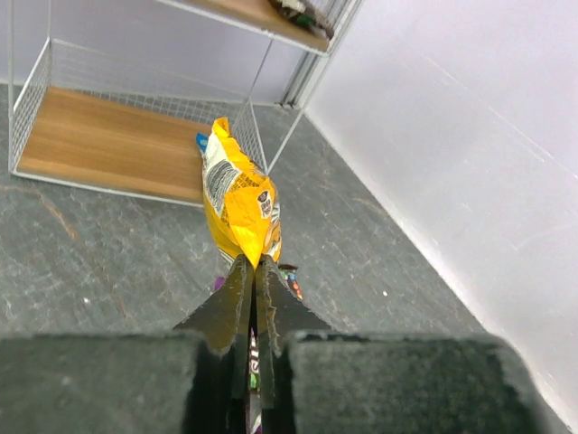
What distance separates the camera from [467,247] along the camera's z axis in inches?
26.28

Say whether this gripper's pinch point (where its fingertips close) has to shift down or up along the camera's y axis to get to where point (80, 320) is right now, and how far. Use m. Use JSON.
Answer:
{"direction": "down", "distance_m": 0.080}

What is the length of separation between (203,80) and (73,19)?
254mm

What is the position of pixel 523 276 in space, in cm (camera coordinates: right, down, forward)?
(35.0, 8.9, 61.0)

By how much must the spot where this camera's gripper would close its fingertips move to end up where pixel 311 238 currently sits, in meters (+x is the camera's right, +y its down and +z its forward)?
(0.045, 0.015, 0.440)

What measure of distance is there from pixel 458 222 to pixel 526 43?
0.28m

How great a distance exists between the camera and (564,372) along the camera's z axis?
0.58 meters

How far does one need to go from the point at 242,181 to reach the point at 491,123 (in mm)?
583

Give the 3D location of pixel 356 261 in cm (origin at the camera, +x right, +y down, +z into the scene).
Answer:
(10.0, 6.8, 59.9)

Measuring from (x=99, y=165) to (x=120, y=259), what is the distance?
14.1 centimetres

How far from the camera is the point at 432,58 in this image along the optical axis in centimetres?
68.7

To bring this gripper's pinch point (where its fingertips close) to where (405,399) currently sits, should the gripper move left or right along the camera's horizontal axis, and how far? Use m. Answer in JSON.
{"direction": "right", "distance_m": 0.022}

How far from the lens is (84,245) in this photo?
407mm

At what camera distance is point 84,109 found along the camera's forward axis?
540 millimetres

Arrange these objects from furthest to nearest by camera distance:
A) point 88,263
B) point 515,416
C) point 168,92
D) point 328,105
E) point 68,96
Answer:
point 328,105 → point 168,92 → point 68,96 → point 88,263 → point 515,416

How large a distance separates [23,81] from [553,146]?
0.79 metres

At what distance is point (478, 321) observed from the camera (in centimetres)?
63.4

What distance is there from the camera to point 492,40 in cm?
61.7

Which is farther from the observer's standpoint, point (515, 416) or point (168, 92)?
point (168, 92)

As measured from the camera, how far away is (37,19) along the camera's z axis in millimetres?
555

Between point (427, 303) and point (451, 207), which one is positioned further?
point (451, 207)

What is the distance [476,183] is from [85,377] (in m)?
0.70

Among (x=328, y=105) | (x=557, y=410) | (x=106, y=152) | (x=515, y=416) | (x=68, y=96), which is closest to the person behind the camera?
(x=515, y=416)

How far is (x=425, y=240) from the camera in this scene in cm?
71.4

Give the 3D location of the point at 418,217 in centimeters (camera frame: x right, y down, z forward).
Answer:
(23.4, 0.1, 72.8)

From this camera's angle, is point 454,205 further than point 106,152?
Yes

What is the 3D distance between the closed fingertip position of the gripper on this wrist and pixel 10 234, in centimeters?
35.4
